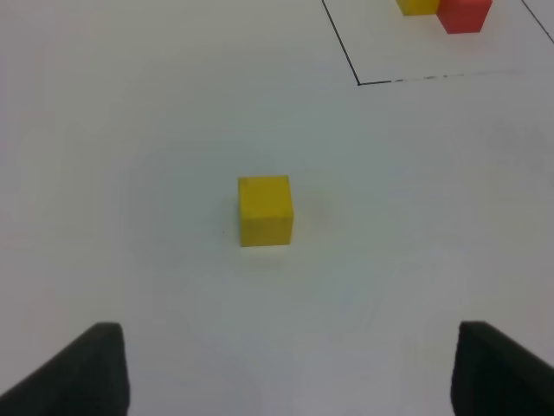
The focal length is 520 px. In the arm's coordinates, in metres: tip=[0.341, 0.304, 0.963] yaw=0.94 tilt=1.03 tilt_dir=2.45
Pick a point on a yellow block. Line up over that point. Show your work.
Yellow block: at (266, 211)
Where the gripper would land: below the image
Error right in the image: about 0.005 m
Error up in the image: about 0.175 m
Image right, in the arm's axes = (cos(yaw), sin(yaw)) = (cos(0.94), sin(0.94)) = (0.590, 0.808)
Image up, in the arm's axes = (-sin(yaw), cos(yaw)) = (-0.808, 0.590)
Move = error right * image right + error up * image up = 0.005 * (0.590, 0.808) + 0.175 * (-0.808, 0.590) = (-0.138, 0.107) m
Target = tip + move = (0.341, 0.304) + (-0.138, 0.107) = (0.203, 0.411) m
Length of the move = sqrt((-0.138)^2 + 0.107^2) = 0.175 m
Lined up to begin with (within 0.02 m)? 0.175 >= 0.02, so no
